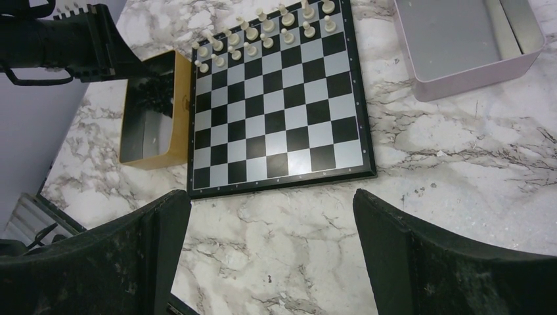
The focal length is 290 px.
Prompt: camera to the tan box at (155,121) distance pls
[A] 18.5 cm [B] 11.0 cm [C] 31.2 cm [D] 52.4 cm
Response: [D] 52.4 cm

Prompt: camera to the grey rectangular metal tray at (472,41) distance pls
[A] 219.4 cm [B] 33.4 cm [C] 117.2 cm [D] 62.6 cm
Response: [B] 33.4 cm

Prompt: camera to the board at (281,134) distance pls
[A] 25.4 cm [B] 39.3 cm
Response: [B] 39.3 cm

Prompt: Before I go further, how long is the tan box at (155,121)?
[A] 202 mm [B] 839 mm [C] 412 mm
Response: [A] 202 mm

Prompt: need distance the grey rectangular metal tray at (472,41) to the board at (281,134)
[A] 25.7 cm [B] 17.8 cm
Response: [A] 25.7 cm

